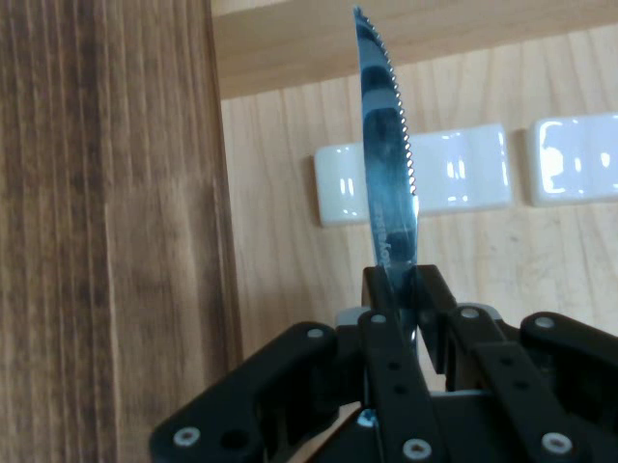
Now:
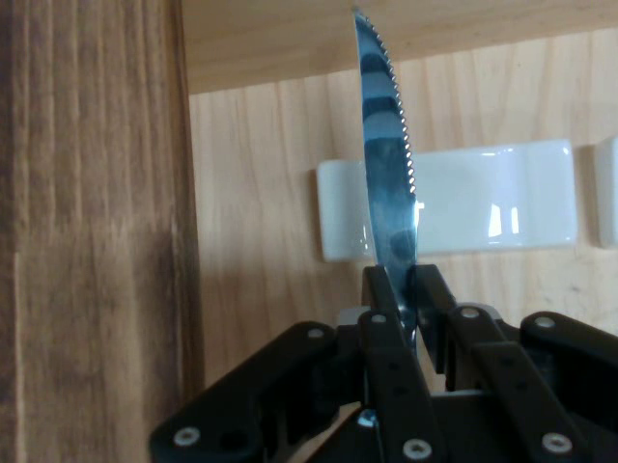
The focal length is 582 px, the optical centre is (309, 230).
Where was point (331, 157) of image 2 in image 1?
[325, 145]
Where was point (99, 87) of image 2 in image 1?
[160, 89]
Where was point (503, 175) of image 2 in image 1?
[455, 152]
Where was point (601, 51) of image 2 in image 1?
[530, 58]
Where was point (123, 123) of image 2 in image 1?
[177, 113]
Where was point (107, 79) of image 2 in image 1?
[165, 83]
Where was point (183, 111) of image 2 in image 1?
[218, 105]
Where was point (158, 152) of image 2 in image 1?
[202, 132]
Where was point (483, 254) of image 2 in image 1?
[443, 215]
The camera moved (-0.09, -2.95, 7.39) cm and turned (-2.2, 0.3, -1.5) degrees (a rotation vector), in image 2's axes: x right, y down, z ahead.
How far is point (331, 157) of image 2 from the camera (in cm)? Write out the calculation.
In image 1: (325, 145)
Lens distortion: small
Corrected for the turn = (325, 145) rotated by (2.2, -0.3, 1.5) degrees = (325, 122)
Parallax in y = 122 - 157 = -35 px
Pixels from centre = 122 - 230 = -108 px
Depth = (focal length * move down - pixels from centre * move ahead) / parallax = (582 * (-2.95) - (-108) * 7.39) / (-35) = (-1716.9 - (-798.12)) / (-35) = -918.78 / (-35) = 26.3 cm
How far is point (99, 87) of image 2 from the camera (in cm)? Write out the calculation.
In image 1: (160, 89)
Lens distortion: small
Corrected for the turn = (160, 89) rotated by (2.2, -0.3, 1.5) degrees = (159, 61)
Parallax in x = 159 - 99 = 60 px
Pixels from centre = 159 - 309 = -150 px
Depth = (focal length * move right - pixels from centre * move ahead) / parallax = (582 * (-0.09) - (-150) * 7.39) / 60 = (-52.38 - (-1108.5)) / 60 = 1056.12 / 60 = 17.6 cm
